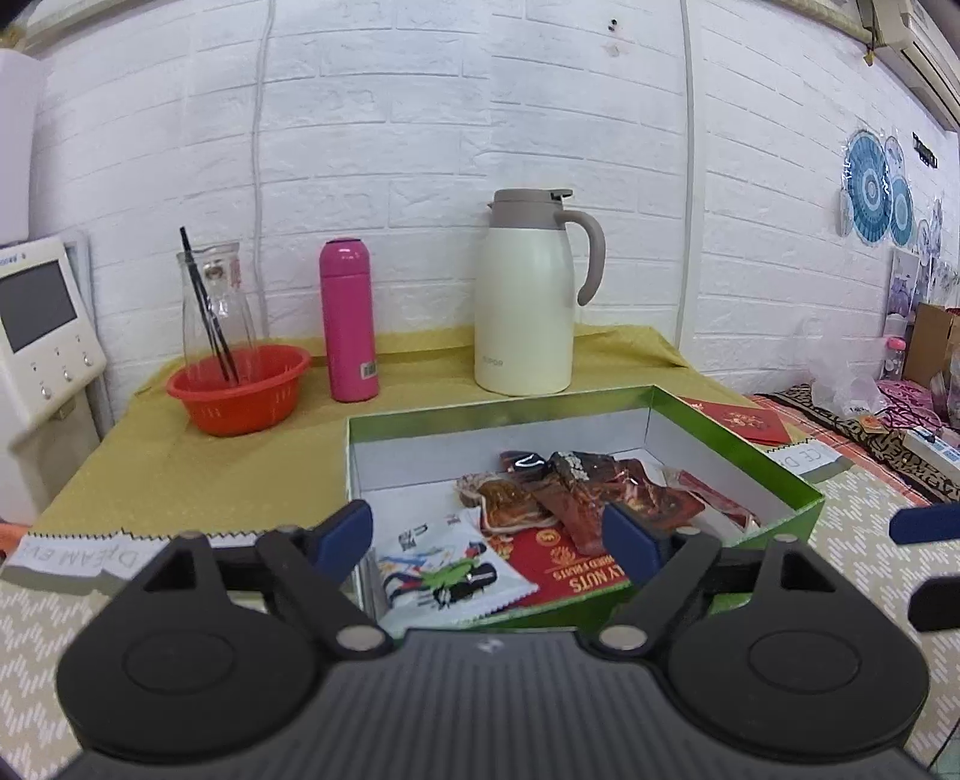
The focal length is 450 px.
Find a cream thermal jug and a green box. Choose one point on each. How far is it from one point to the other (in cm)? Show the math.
Cream thermal jug: pixel (525, 299), depth ≈ 52.9 cm
Green box: pixel (774, 473), depth ≈ 27.0 cm
Difference in the image plane ≈ 23.7 cm
Depth difference = 52.9 − 27.0 = 25.9 cm
Straight-line distance = √(difference in the image plane² + depth difference²) = √(23.7² + 25.9²) = 35.1 cm
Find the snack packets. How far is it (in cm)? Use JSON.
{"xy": [575, 498], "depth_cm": 29.3}
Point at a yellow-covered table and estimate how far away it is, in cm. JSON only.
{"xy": [179, 473], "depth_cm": 35.7}
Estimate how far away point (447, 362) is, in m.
0.633
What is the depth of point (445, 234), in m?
0.586
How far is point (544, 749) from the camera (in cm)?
3.7
